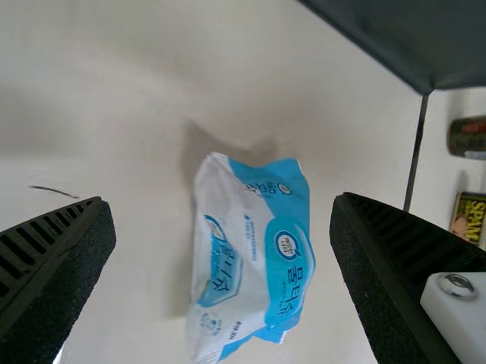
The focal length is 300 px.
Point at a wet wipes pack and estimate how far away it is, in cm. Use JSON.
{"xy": [255, 263], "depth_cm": 16.6}
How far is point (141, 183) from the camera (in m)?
0.18
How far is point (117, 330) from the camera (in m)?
0.19
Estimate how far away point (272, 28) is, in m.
0.23
